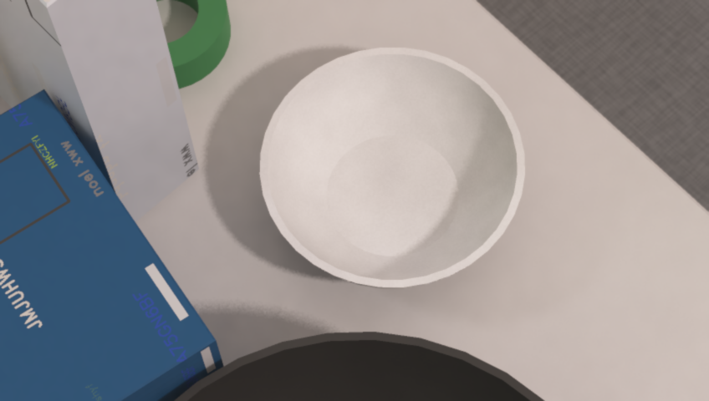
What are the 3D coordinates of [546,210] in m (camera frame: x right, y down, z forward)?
(0.077, 0.004, 0.681)

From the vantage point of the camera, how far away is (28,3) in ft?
1.775

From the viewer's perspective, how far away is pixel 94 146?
2.031ft

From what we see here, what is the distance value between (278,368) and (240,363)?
0.69 inches

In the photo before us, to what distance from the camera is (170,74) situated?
24.21 inches

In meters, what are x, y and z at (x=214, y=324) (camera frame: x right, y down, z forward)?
(-0.055, 0.048, 0.665)

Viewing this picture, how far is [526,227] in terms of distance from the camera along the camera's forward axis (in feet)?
2.227

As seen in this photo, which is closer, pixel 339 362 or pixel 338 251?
pixel 339 362

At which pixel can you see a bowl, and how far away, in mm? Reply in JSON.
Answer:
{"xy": [392, 167], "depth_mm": 686}

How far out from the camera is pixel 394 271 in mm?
660

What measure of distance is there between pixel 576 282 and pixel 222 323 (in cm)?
13.9

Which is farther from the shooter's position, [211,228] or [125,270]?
[211,228]

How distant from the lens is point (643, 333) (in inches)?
25.97

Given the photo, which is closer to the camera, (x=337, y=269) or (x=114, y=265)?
(x=114, y=265)

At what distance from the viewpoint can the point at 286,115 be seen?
0.667m

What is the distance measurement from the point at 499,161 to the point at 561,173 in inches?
1.31

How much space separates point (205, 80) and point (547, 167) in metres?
0.146

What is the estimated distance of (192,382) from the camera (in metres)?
0.591
